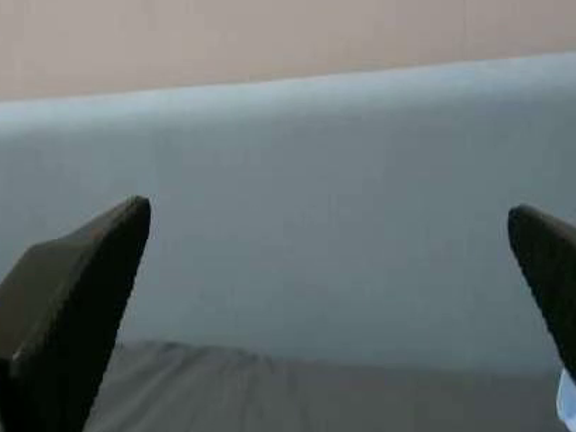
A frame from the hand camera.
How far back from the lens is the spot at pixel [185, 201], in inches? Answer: 19.8 in
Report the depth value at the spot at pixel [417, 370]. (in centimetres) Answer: 46.8 cm
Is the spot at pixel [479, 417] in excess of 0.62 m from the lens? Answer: No
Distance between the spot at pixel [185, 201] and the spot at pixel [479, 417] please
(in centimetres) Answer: 33.8 cm
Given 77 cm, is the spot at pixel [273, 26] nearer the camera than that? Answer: Yes
